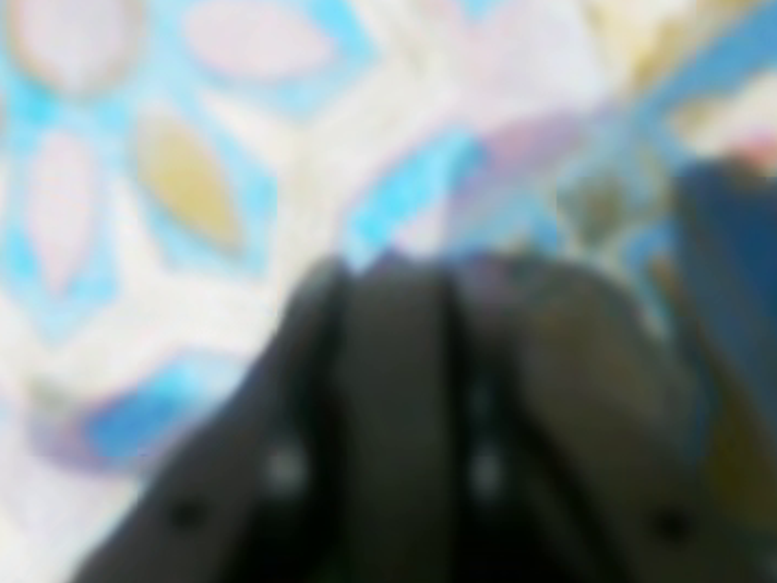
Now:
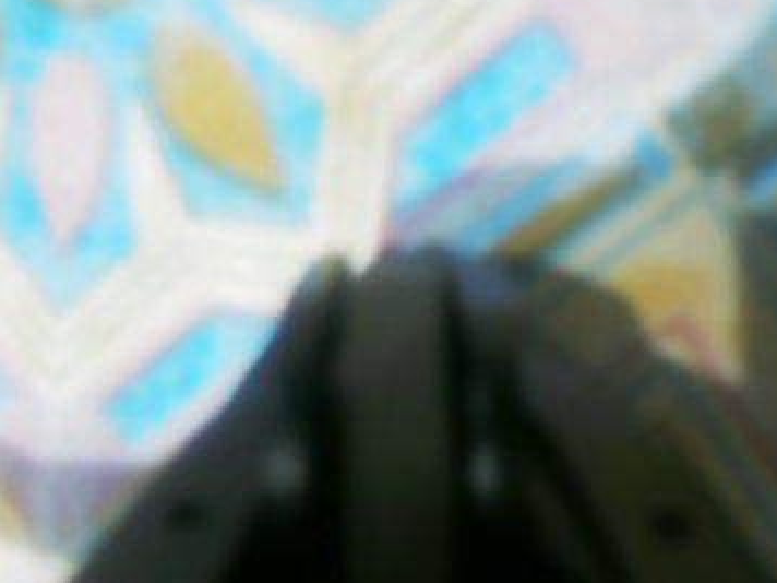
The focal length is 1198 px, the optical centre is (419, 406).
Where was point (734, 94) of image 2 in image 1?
[612, 185]
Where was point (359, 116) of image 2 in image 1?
[308, 192]
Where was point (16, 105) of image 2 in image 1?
[16, 175]
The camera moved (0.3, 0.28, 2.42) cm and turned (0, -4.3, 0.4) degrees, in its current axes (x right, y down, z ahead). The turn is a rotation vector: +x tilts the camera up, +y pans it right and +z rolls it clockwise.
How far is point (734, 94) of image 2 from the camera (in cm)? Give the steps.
Same point in image 1: (612, 185)
Lens distortion: small
With the camera's turn undone = (612, 185) rotated by (0, 4.3, -0.4) degrees = (704, 180)
Parallax in y = 180 - 94 = 86 px
Pixels from centre = 180 - 406 = -226 px
Depth = (focal length × move down - pixels from centre × move ahead) / parallax = (1198 × 0.28 - (-226) × 2.42) / 86 = (335.44 - (-546.92)) / 86 = 882.36 / 86 = 10.3 cm
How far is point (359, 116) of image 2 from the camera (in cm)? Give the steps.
Same point in image 1: (308, 192)
Lens distortion: small
With the camera's turn undone = (308, 192) rotated by (0, 4.3, -0.4) degrees = (397, 193)
Parallax in y = 193 - 116 = 77 px
Pixels from centre = 193 - 406 = -213 px
Depth = (focal length × move down - pixels from centre × move ahead) / parallax = (1198 × 0.28 - (-213) × 2.42) / 77 = (335.44 - (-515.46)) / 77 = 850.9 / 77 = 11.1 cm
